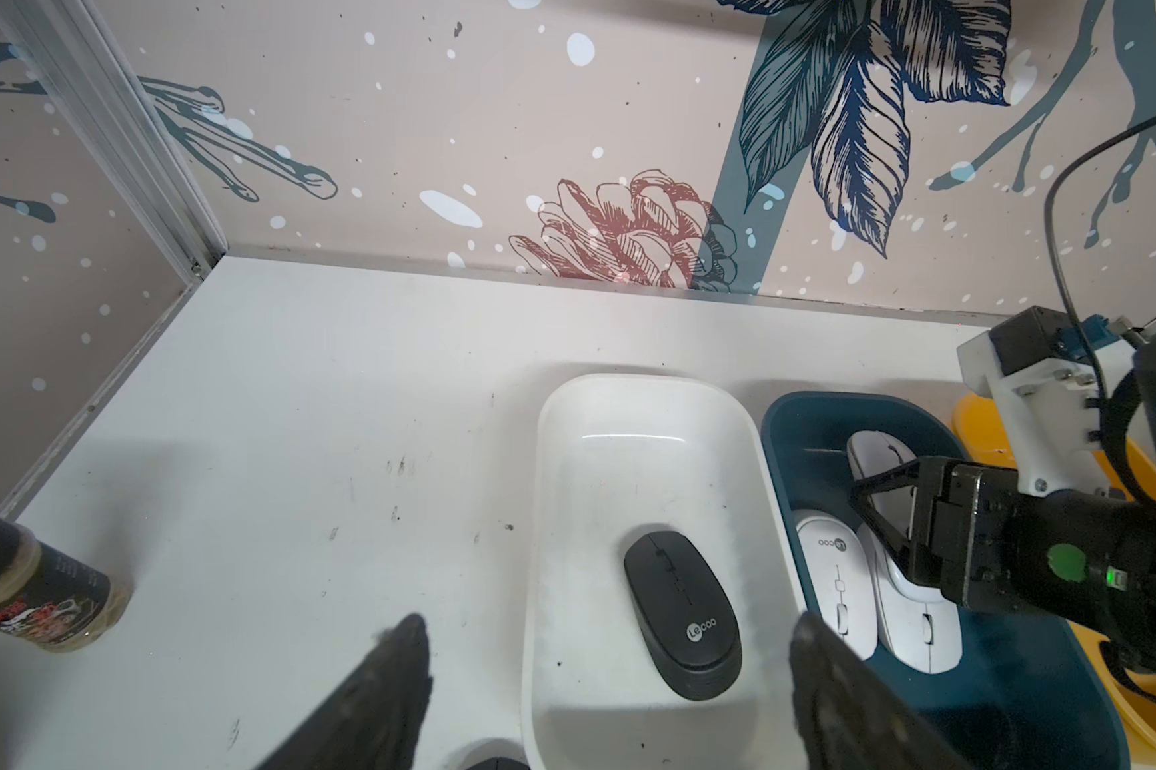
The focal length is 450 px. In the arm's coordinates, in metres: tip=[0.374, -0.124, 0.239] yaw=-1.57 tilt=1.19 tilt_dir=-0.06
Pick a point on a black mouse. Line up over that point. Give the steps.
Black mouse: at (683, 607)
Spot straight below the gripper: (551, 736)
Gap right in the picture ≈ 0.077 m
Gap up in the picture ≈ 0.060 m
Picture right, in the arm's axes = (cos(yaw), sin(yaw)) = (cos(-1.57), sin(-1.57)) = (0.001, -1.000)
Picture up, in the arm's axes = (-sin(yaw), cos(yaw)) = (1.000, 0.001)
Move = gap right * picture right + gap up * picture up = 0.077 * (0.001, -1.000) + 0.060 * (1.000, 0.001) = (0.060, -0.077) m
Target = tip + move = (0.374, -0.124) + (0.060, -0.077) = (0.434, -0.201) m
Distance to move = sqrt(0.060^2 + (-0.077)^2) = 0.098 m
Lined up to begin with (within 0.02 m)? 0.098 >= 0.02, so no
